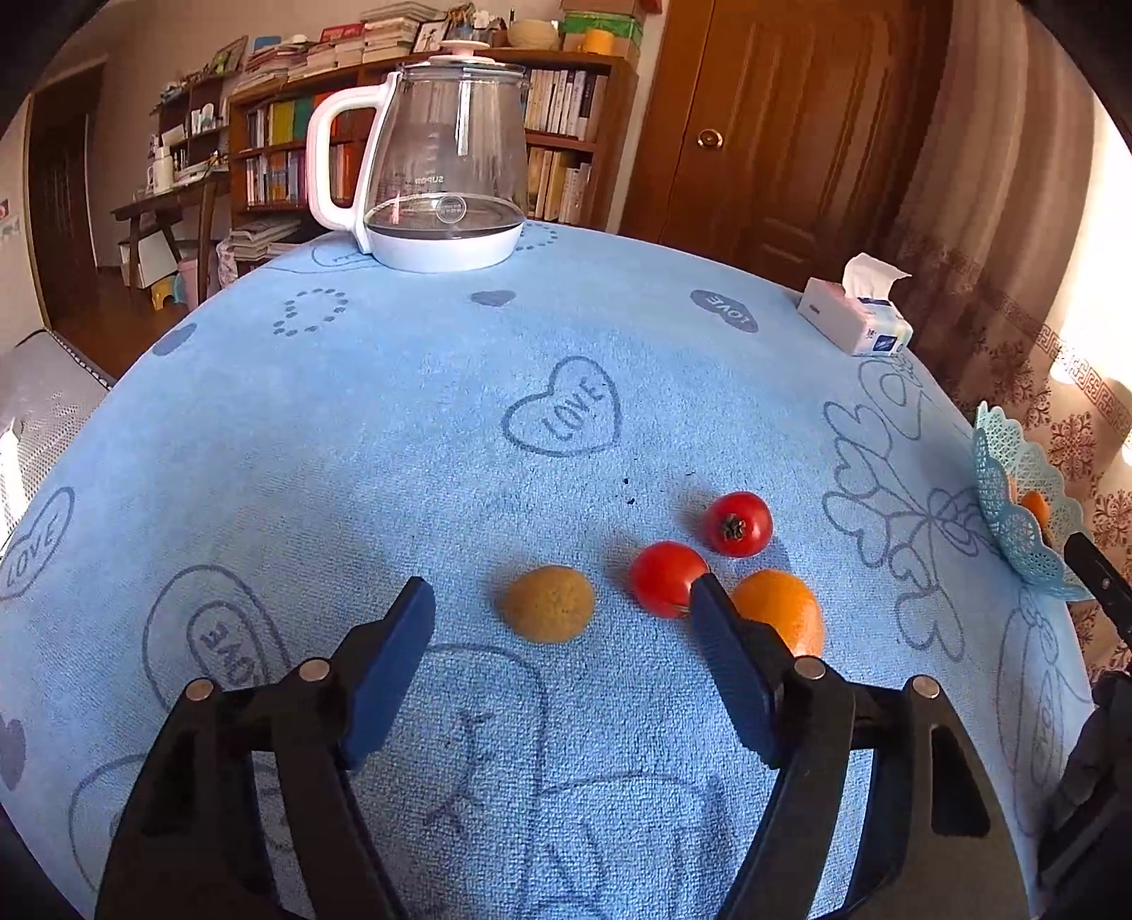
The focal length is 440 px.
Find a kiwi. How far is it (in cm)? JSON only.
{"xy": [549, 604], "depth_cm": 12.8}
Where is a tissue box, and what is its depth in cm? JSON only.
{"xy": [857, 319], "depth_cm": 35.0}
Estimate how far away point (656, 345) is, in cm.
28.7
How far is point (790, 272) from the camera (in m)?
1.137
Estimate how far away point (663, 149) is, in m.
1.032
